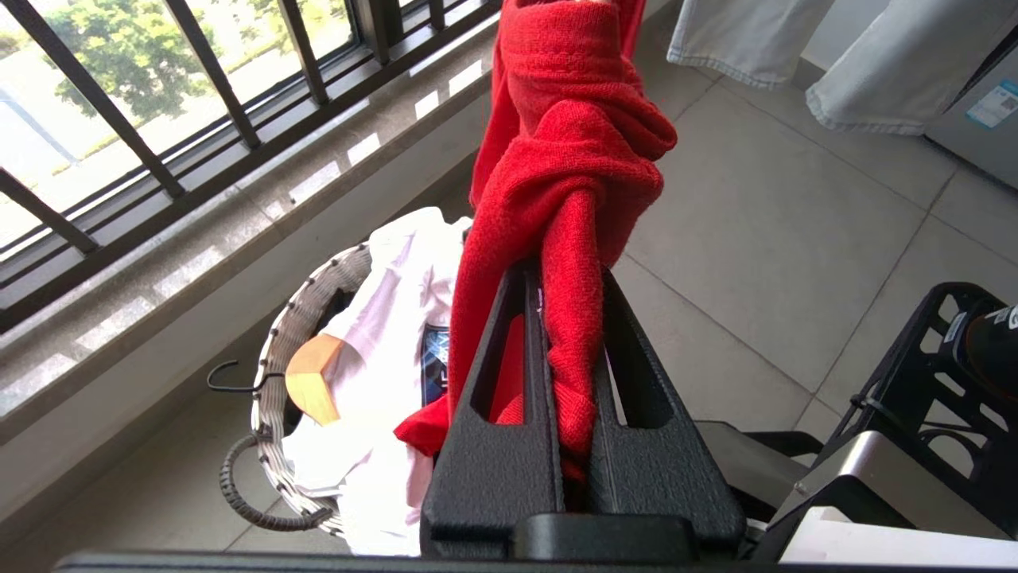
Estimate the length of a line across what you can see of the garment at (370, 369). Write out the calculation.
Actual size ≈ 38.4 cm
Opposite edges: (345, 536), (393, 222)
Size in the image = sqrt((393 - 345)^2 + (536 - 222)^2) = 318 px
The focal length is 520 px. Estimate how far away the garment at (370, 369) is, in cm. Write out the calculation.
Distance = focal length * actual size / size in the image = 520 * 38.4 / 318 = 62.8 cm
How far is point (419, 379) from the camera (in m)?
0.612
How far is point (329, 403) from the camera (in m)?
0.610
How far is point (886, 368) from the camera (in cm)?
50.7
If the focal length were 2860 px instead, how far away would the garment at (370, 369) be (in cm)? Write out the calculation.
Distance = focal length * actual size / size in the image = 2860 * 38.4 / 318 = 345.4 cm
